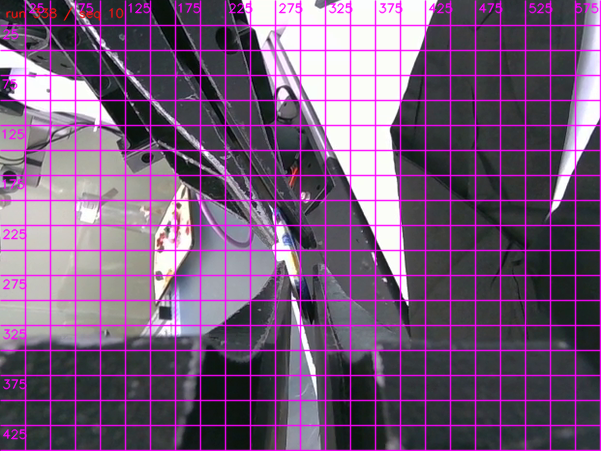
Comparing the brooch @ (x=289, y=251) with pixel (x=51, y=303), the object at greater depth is pixel (x=51, y=303).
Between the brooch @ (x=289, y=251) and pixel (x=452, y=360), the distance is 10 cm.
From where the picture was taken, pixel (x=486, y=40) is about 28 cm away.
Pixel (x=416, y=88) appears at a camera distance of 35 cm.
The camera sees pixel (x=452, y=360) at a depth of 3 cm.
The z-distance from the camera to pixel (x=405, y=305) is 31 cm.
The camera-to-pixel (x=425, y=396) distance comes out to 3 cm.
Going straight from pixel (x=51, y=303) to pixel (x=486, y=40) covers 172 cm.
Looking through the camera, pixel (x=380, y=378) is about 4 cm away.
